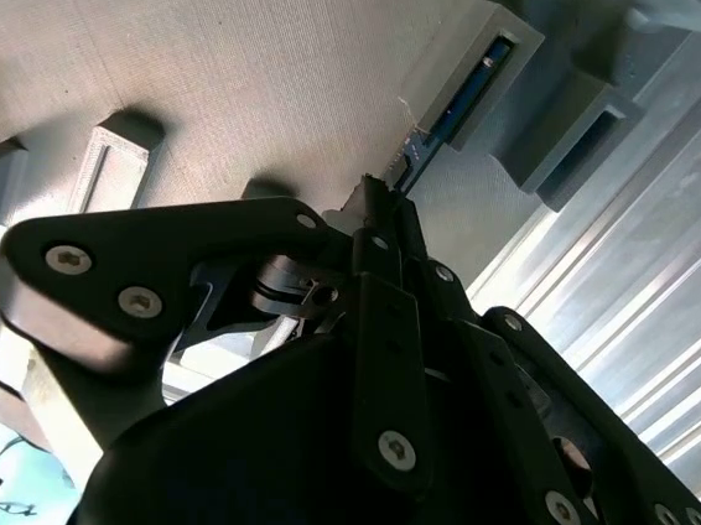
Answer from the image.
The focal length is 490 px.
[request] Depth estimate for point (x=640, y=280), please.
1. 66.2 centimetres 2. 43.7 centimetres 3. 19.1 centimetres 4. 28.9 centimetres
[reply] 3.
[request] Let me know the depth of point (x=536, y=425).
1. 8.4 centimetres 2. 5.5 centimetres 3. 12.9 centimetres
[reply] 1.
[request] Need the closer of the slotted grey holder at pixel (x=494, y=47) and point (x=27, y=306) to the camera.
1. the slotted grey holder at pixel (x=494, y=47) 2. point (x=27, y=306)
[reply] 2.
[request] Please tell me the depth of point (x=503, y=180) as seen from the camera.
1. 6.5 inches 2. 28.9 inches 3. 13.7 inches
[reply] 1.
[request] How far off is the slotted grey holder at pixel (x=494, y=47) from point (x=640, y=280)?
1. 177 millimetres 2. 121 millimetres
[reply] 2.
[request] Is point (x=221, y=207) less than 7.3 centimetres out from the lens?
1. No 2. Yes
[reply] 1.
